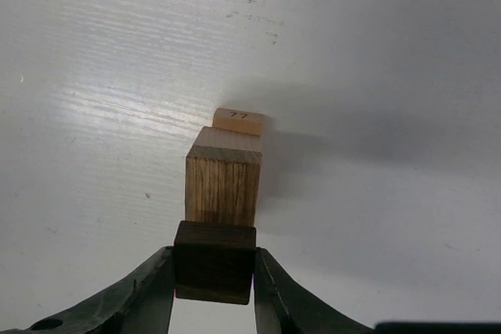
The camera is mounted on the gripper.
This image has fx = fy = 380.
| fingers closest to the dark block at (214,254) or the tan-brown block at (226,119) | The dark block. |
